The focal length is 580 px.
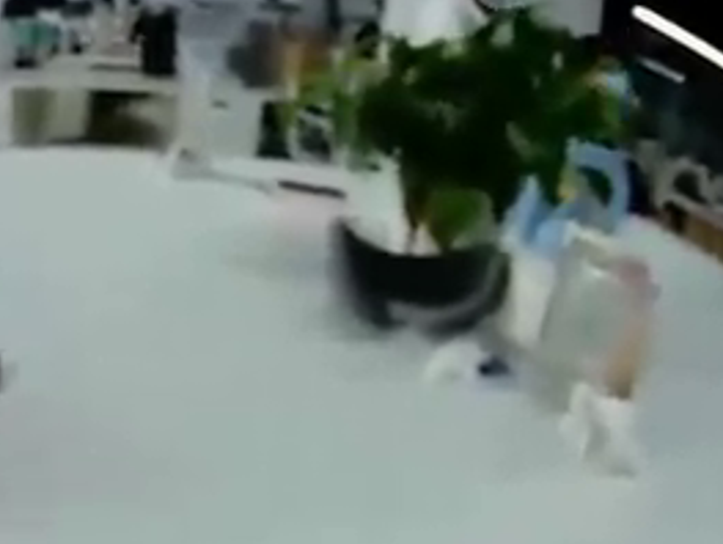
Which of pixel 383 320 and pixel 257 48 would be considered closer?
pixel 383 320

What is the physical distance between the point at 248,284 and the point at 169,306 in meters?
0.100

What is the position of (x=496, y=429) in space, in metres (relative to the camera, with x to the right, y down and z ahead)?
(0.106, 0.116, 0.423)

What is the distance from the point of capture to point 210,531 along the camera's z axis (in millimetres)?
272

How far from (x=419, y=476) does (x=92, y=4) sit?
5.868 meters

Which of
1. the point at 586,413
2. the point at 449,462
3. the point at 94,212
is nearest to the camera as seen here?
the point at 449,462

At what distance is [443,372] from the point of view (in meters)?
0.477

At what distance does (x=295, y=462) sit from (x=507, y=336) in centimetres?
26.7

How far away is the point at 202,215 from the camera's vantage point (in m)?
0.757

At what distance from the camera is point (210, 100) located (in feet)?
8.632

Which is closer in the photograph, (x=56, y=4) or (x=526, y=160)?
(x=526, y=160)

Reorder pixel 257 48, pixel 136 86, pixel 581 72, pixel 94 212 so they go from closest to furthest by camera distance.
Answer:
1. pixel 581 72
2. pixel 94 212
3. pixel 136 86
4. pixel 257 48

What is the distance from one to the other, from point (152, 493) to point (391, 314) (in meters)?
0.300

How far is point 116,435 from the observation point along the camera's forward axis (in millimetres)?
320

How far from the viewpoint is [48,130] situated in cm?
320.5

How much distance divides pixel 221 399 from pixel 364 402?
0.343 feet

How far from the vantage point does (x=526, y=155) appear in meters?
0.504

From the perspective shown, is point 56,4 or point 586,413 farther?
point 56,4

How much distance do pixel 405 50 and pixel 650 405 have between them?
0.437m

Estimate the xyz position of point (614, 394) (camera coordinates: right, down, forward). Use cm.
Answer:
(21.4, 9.4, 44.2)

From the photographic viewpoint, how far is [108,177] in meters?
0.864

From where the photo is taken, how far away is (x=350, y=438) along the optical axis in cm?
37.6

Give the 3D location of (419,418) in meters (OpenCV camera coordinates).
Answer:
(0.045, 0.105, 0.414)
